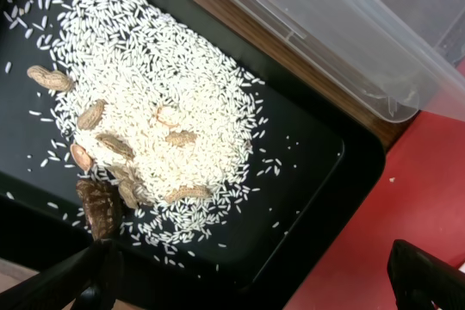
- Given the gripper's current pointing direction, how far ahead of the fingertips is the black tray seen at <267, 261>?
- Measured along the approach axis, the fingertips are short of the black tray seen at <267, 261> by 11 centimeters.
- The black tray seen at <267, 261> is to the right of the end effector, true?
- yes
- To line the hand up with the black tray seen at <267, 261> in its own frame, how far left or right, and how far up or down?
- To line the gripper up with the black tray seen at <267, 261> in its own frame, it should move 1 centimeter right and 12 centimeters down.
